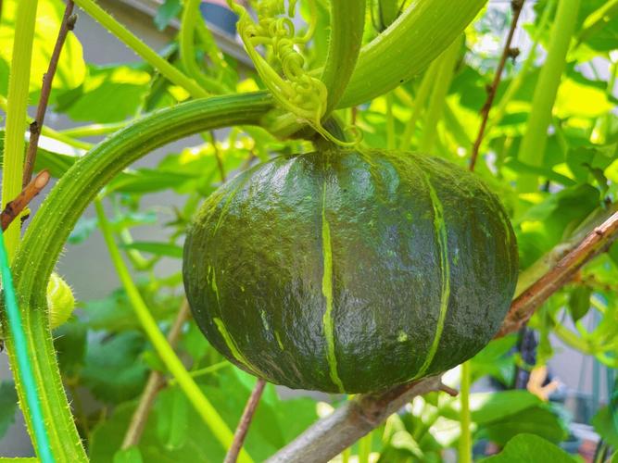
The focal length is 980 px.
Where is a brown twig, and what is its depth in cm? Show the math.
Pixel: (152, 386)
Endpoints: (124, 449), (187, 303)
Size in the image = sqrt((187 - 124)**2 + (449 - 303)**2) = 159 px
True size ~ 12.3 cm
Distance = focal length * true size / size in the image = 980 * 12.3 / 159 = 75.8 cm
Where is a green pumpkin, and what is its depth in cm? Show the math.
Pixel: (350, 268)
Endpoints: (186, 276), (517, 259)
Size in the image = sqrt((517 - 186)**2 + (276 - 259)**2) = 331 px
True size ~ 16.0 cm
Distance = focal length * true size / size in the image = 980 * 16.0 / 331 = 47.4 cm
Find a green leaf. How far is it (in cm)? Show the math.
Pixel: (495, 406)
Endpoints: (442, 414), (539, 399)
Size in the image = sqrt((539 - 442)**2 + (414 - 399)**2) = 98 px
True size ~ 7.6 cm
Distance = focal length * true size / size in the image = 980 * 7.6 / 98 = 76.0 cm
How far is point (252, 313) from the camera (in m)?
0.48
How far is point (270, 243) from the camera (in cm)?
47.2
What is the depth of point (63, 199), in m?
0.43
